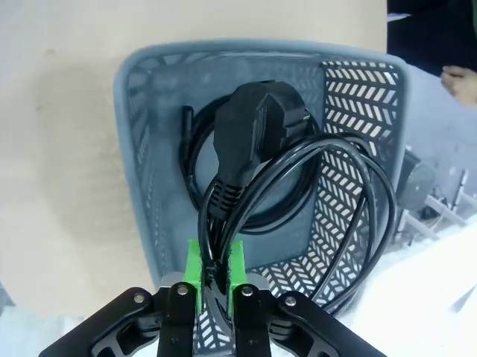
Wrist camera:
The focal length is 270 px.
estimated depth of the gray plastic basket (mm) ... 259
